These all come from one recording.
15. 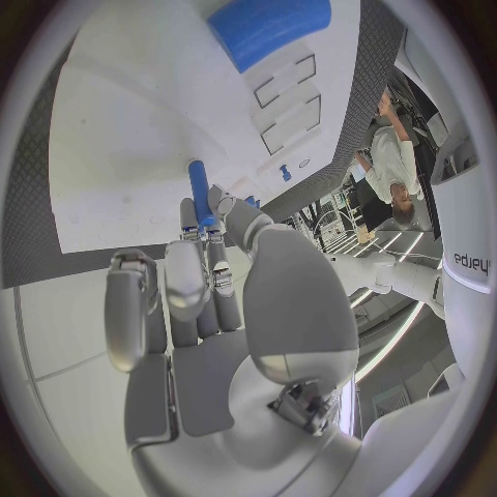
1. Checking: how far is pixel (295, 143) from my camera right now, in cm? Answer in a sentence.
By my estimate, pixel (295, 143) is 16.5 cm from the camera.
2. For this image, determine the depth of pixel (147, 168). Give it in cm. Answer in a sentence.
Along the camera's viewing axis, pixel (147, 168) is 10.7 cm out.
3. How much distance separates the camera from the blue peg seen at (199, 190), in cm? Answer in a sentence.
The blue peg seen at (199, 190) appears at a camera distance of 11.8 cm.
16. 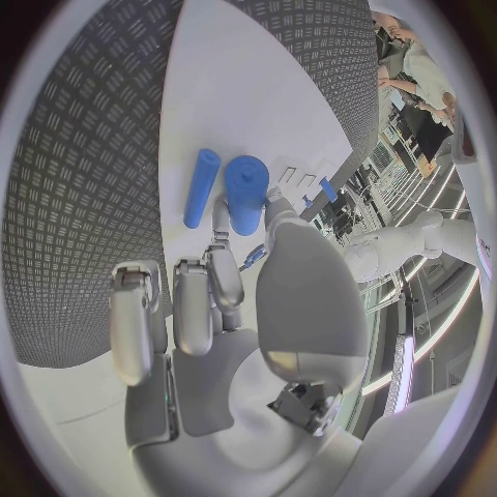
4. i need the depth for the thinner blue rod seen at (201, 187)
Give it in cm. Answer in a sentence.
In this image, the depth of the thinner blue rod seen at (201, 187) is roughly 8.0 cm.
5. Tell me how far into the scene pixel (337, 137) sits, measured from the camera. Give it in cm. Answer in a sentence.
The picture puts pixel (337, 137) at a depth of 15.8 cm.
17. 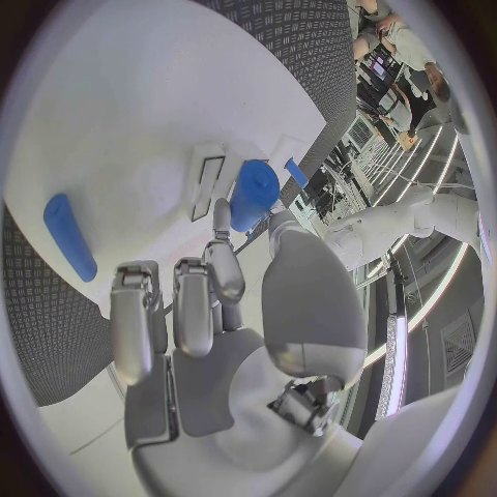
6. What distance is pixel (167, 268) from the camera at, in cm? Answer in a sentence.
The depth of pixel (167, 268) is 17.8 cm.
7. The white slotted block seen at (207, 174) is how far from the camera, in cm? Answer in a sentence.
From the viewpoint of this photo, the white slotted block seen at (207, 174) is 9.7 cm away.
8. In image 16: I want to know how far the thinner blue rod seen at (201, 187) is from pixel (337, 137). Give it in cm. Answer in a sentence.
The real-world distance between the thinner blue rod seen at (201, 187) and pixel (337, 137) is approximately 21.4 cm.
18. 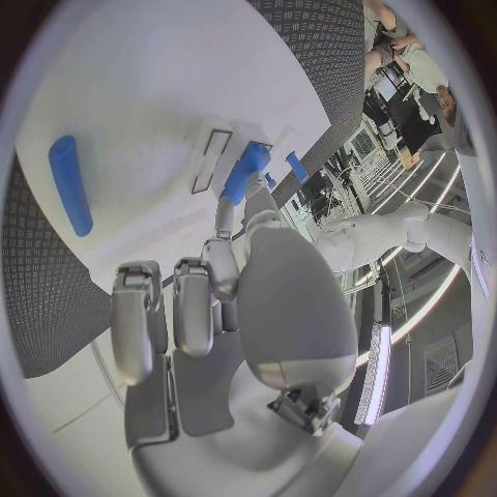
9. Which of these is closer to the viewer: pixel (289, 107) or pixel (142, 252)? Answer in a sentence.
Depth-wise, of pixel (289, 107) and pixel (142, 252), the nearer is pixel (289, 107).
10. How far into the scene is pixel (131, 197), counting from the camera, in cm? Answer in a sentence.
Relative to the camera, pixel (131, 197) sits at a depth of 8.3 cm.
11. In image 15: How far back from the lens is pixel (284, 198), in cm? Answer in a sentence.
The estimated depth of pixel (284, 198) from the camera is 38.6 cm.
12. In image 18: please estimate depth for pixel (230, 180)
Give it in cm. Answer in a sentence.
The range from the camera to pixel (230, 180) is 13.4 cm.
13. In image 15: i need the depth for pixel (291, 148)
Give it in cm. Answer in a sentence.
In camera coordinates, pixel (291, 148) has a depth of 17.3 cm.
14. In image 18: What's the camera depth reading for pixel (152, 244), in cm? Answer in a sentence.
Pixel (152, 244) has a depth from the camera of 15.8 cm.
